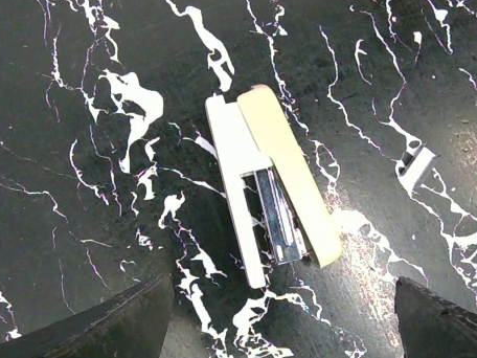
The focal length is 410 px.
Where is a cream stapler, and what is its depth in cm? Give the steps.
Position in the image: (255, 141)
Edges: (251, 90), (293, 260)
Span in pixels = √((293 − 251)² + (260 − 90)²) = 175 px
Real span ≈ 9.3 cm
Distance = focal length × real span / span in pixels = 410 × 9.3 / 175 = 21.8 cm
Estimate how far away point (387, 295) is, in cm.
25.1
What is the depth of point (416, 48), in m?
0.250
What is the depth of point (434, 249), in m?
0.254
